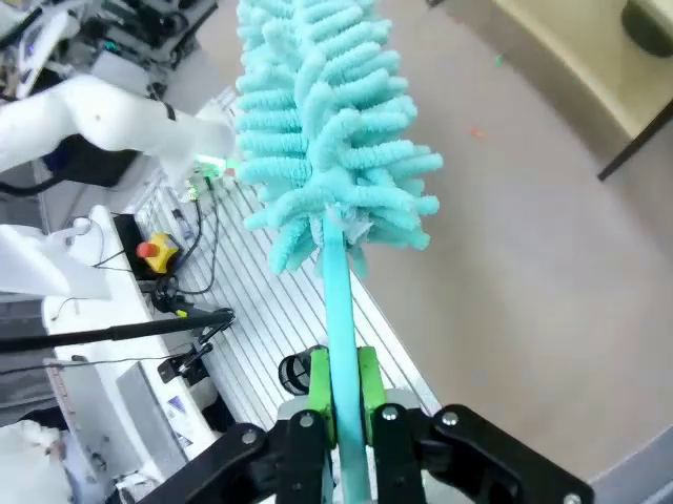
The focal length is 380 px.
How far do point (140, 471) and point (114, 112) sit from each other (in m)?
0.797

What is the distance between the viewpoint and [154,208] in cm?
90.1

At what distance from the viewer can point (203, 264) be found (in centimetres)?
83.9

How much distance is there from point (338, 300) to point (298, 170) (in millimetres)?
53

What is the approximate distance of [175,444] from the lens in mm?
717

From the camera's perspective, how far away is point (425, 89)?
564 millimetres

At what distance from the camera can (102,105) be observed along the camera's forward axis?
50.4cm

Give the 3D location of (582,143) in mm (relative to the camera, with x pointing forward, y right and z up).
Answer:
(433, 348, 167)

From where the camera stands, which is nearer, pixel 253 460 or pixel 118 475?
pixel 253 460

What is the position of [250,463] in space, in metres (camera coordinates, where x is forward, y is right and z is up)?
(0.093, -0.022, -0.054)

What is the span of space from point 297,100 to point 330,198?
4.3 centimetres

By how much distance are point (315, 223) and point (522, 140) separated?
1.523 feet

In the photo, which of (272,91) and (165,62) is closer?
(272,91)

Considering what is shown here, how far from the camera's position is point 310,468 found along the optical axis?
0.087m

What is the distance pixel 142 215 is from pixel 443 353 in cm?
81.4

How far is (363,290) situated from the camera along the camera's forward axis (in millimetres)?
630

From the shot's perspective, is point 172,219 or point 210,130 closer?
point 210,130

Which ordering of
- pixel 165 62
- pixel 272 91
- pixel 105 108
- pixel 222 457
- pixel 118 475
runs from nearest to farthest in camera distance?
pixel 222 457
pixel 272 91
pixel 105 108
pixel 118 475
pixel 165 62

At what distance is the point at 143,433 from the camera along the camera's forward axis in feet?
2.517

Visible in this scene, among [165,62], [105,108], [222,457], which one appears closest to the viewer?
[222,457]

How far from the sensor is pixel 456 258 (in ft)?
1.782

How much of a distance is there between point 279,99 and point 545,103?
48.1cm

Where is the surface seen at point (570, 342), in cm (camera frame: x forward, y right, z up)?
(44.8, 32.9, -10.9)
